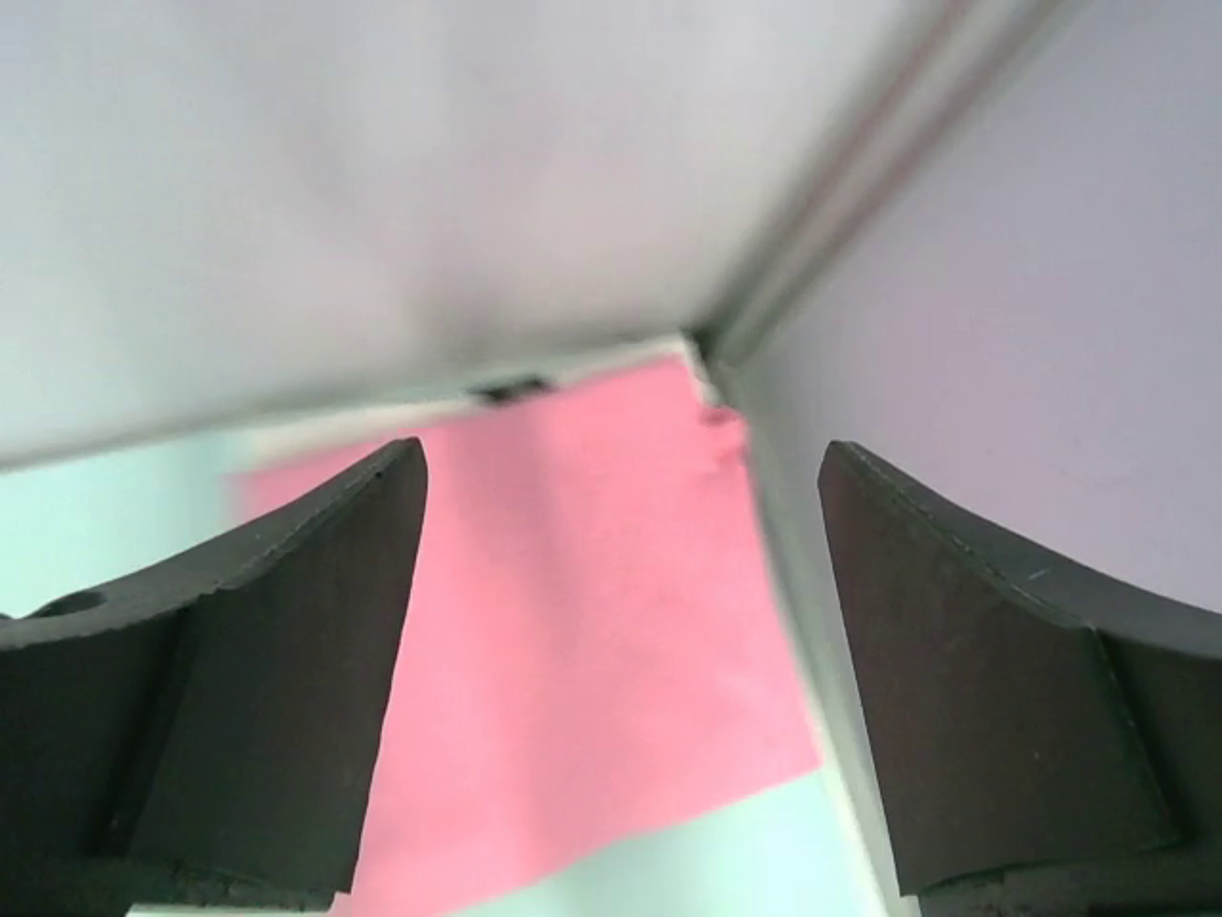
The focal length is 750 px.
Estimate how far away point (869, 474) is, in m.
0.120
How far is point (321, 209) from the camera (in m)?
0.245
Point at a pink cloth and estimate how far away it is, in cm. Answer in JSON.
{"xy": [596, 679], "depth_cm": 39.4}
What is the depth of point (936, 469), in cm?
32.4
